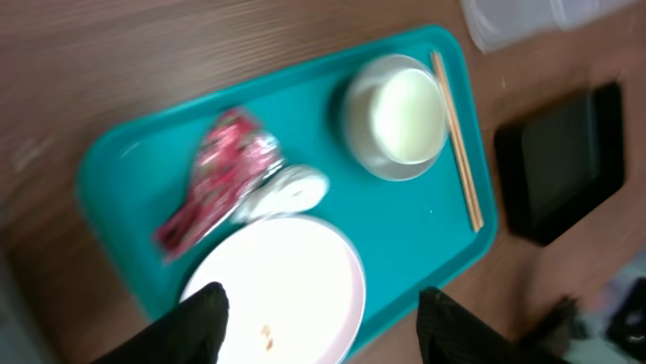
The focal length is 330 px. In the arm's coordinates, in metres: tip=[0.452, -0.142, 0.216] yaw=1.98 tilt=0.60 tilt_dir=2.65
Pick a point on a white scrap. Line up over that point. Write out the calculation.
White scrap: pixel (288, 192)
Going straight down, the gripper lands at: (209, 202)
Offset right in the image ≈ 0.063 m
Offset up in the image ≈ 0.007 m
Image right, in the arm's axes = (cos(yaw), sin(yaw)) = (cos(1.98), sin(1.98)) = (-0.398, 0.917)
Image up, in the arm's axes = (-sin(yaw), cos(yaw)) = (-0.917, -0.398)
Move = offset right · image right + offset up · image up = 0.063 · (-0.398, 0.917) + 0.007 · (-0.917, -0.398) = (-0.031, 0.055) m
Target = tip + move = (0.452, -0.142) + (-0.031, 0.055) = (0.421, -0.087) m
Distance to move = √((-0.031)² + 0.055²) = 0.063 m
Lined up already (within 0.02 m)? 0.063 ≥ 0.02, so no
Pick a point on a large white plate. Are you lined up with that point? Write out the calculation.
Large white plate: pixel (283, 283)
Going straight down, the gripper lands at: (209, 202)
Offset right in the image ≈ 0.069 m
Offset up in the image ≈ -0.087 m
Image right, in the arm's axes = (cos(yaw), sin(yaw)) = (cos(1.98), sin(1.98)) = (-0.398, 0.917)
Image up, in the arm's axes = (-sin(yaw), cos(yaw)) = (-0.917, -0.398)
Move = offset right · image right + offset up · image up = 0.069 · (-0.398, 0.917) + (-0.087) · (-0.917, -0.398) = (0.052, 0.098) m
Target = tip + move = (0.452, -0.142) + (0.052, 0.098) = (0.504, -0.044) m
Distance to move = √(0.052² + 0.098²) = 0.111 m
Lined up (within 0.02 m)? 0.111 ≥ 0.02, so no
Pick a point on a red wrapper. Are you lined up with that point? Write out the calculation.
Red wrapper: pixel (218, 177)
Going straight down, the gripper lands at: (209, 202)
Offset right in the image ≈ 0.009 m
Offset up in the image ≈ 0.020 m
Image right, in the arm's axes = (cos(yaw), sin(yaw)) = (cos(1.98), sin(1.98)) = (-0.398, 0.917)
Image up, in the arm's axes = (-sin(yaw), cos(yaw)) = (-0.917, -0.398)
Move = offset right · image right + offset up · image up = 0.009 · (-0.398, 0.917) + 0.020 · (-0.917, -0.398) = (-0.022, 0.000) m
Target = tip + move = (0.452, -0.142) + (-0.022, 0.000) = (0.430, -0.142) m
Distance to move = √((-0.022)² + 0.000²) = 0.022 m
Lined up (within 0.02 m)? 0.022 ≥ 0.02, so no
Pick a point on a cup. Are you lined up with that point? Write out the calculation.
Cup: pixel (410, 114)
Going straight down, the gripper lands at: (209, 202)
Offset right in the image ≈ 0.151 m
Offset up in the image ≈ 0.073 m
Image right, in the arm's axes = (cos(yaw), sin(yaw)) = (cos(1.98), sin(1.98)) = (-0.398, 0.917)
Image up, in the arm's axes = (-sin(yaw), cos(yaw)) = (-0.917, -0.398)
Move = offset right · image right + offset up · image up = 0.151 · (-0.398, 0.917) + 0.073 · (-0.917, -0.398) = (-0.127, 0.109) m
Target = tip + move = (0.452, -0.142) + (-0.127, 0.109) = (0.325, -0.033) m
Distance to move = √((-0.127)² + 0.109²) = 0.167 m
Lined up (within 0.02 m)? 0.167 ≥ 0.02, so no
